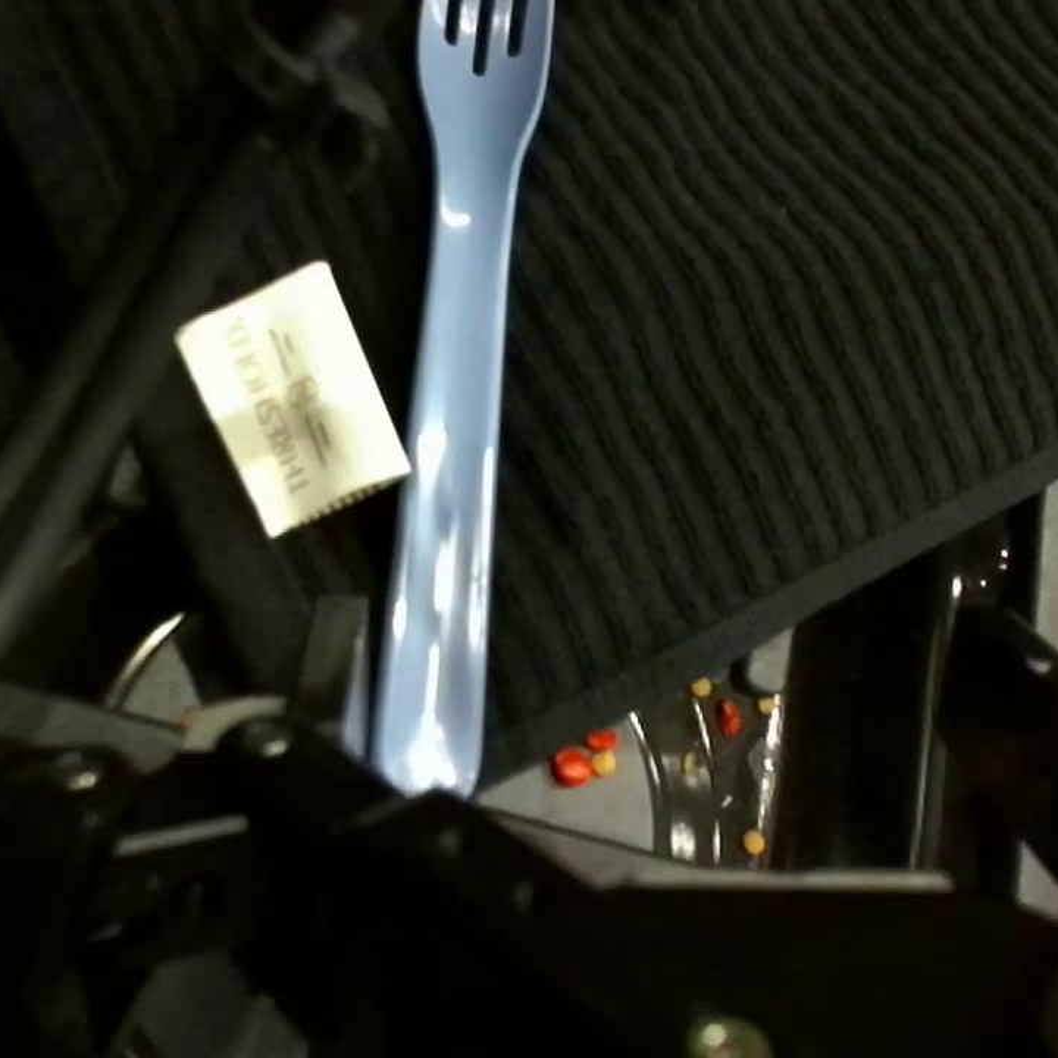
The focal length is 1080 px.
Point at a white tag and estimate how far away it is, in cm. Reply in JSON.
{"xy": [269, 350], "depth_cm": 18.7}
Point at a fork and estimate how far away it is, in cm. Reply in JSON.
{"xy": [434, 641], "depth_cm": 17.8}
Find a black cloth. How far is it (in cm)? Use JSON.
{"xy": [916, 229], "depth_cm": 22.0}
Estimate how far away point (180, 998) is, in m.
0.198
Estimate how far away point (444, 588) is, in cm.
18.0
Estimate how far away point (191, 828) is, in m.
0.111
